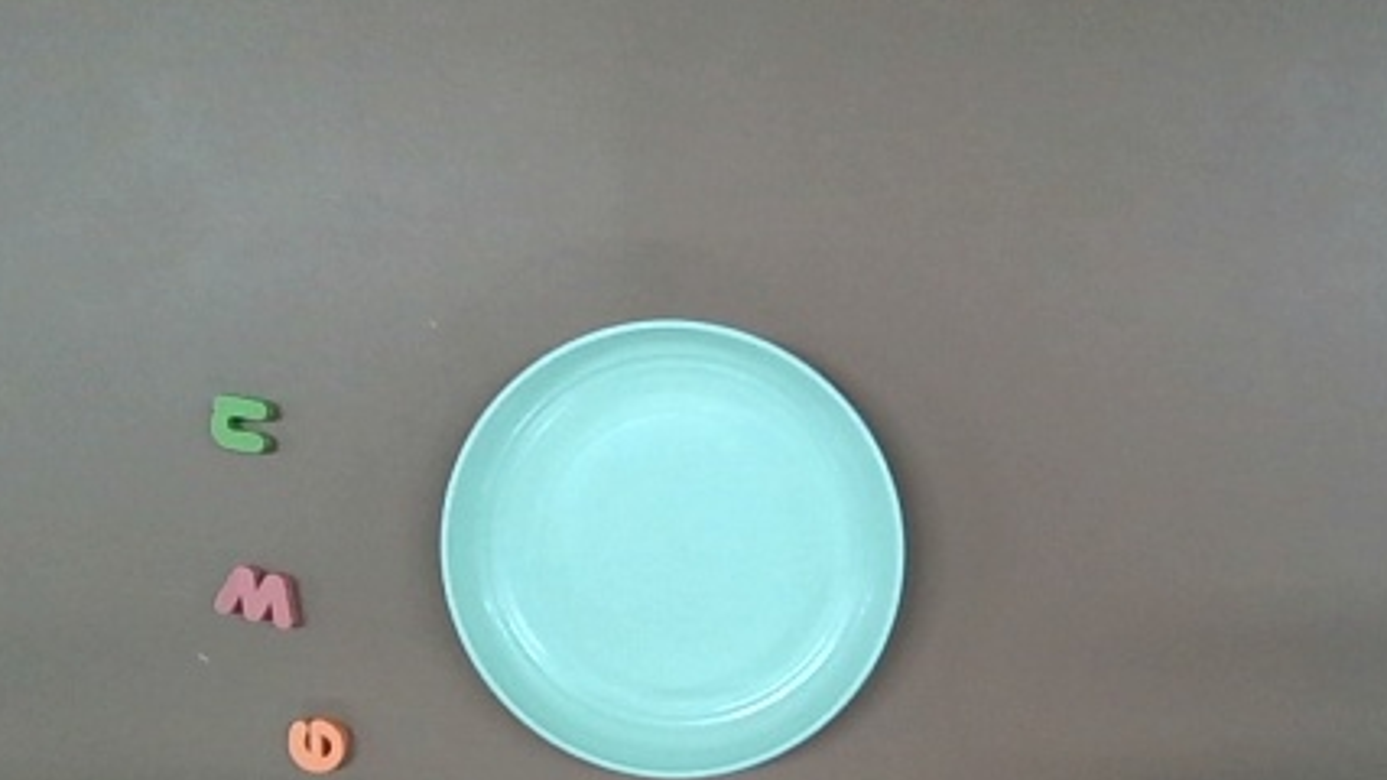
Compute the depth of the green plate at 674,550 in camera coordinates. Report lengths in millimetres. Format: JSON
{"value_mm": 556}
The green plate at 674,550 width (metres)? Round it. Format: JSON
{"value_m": 0.20}
